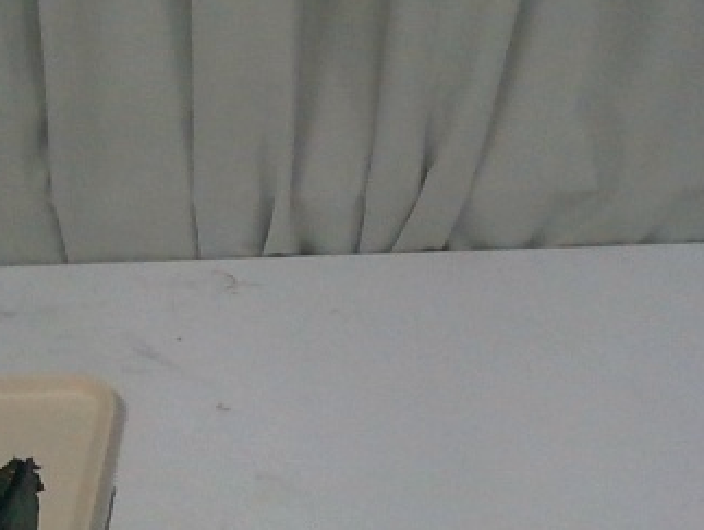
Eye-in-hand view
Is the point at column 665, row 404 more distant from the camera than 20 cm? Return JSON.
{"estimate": true}
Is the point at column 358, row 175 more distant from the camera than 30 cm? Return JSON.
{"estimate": true}
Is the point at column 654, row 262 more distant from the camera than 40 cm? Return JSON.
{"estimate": true}
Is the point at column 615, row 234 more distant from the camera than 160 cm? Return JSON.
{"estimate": false}
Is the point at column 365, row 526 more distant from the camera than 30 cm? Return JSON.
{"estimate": true}
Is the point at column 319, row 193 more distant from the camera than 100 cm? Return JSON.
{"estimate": false}
